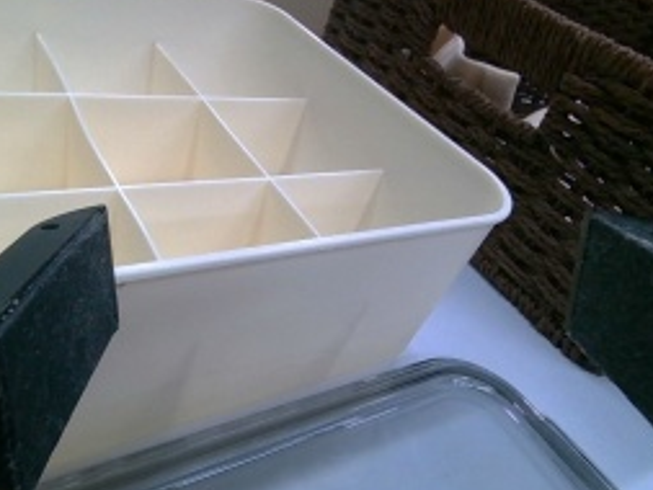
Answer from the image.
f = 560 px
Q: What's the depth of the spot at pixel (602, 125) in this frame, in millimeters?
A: 234 millimeters
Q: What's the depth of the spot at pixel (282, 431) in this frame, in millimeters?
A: 182 millimeters
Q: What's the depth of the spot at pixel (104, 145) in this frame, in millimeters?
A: 226 millimeters
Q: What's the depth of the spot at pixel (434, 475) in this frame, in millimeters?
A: 189 millimeters
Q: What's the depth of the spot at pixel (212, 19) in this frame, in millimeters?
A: 286 millimeters
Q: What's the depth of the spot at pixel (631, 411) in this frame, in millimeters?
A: 249 millimeters
